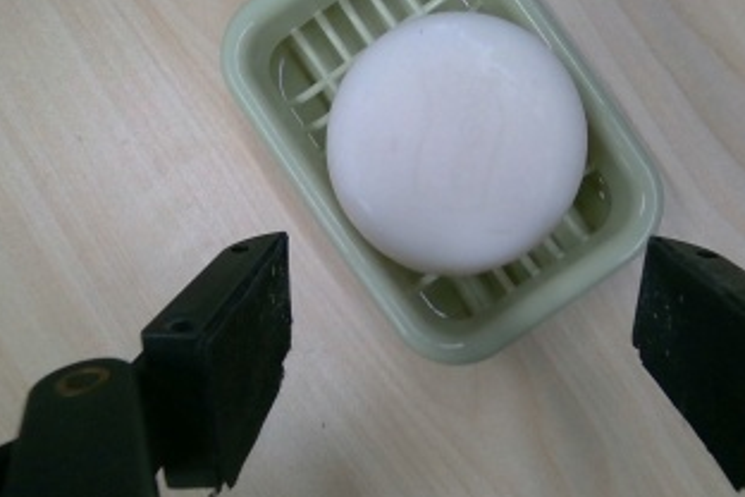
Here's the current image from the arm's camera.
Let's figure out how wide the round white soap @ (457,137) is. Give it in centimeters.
Something like 6.3 cm.

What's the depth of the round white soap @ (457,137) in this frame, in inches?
Close to 4.8 in.

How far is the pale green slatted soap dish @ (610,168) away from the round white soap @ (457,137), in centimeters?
Roughly 5.3 cm in a straight line.

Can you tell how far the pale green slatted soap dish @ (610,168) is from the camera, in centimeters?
14.9 cm, roughly.

